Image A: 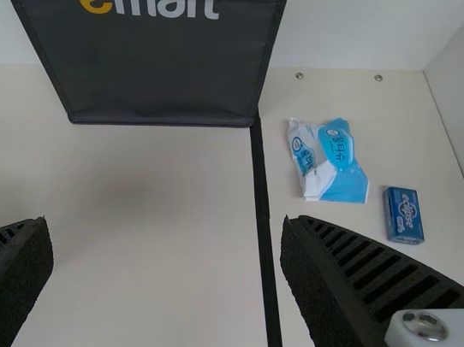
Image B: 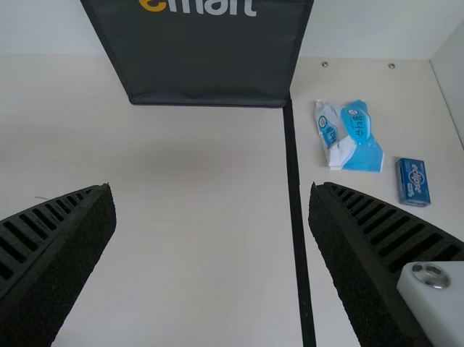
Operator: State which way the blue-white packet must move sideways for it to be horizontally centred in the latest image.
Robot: Left
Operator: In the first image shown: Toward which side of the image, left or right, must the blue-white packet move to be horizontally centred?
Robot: Left
